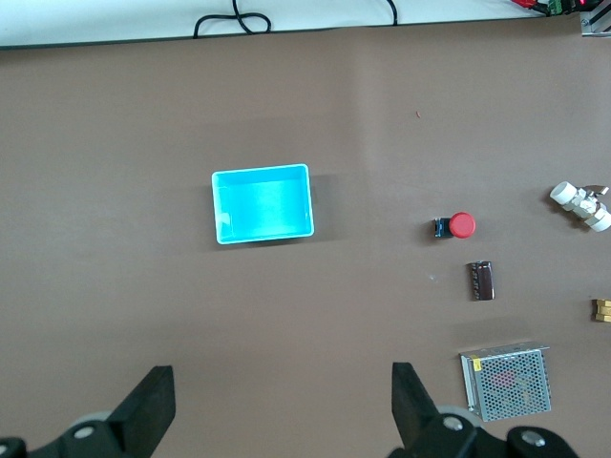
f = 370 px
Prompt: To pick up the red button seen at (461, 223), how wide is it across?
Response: 0.040 m

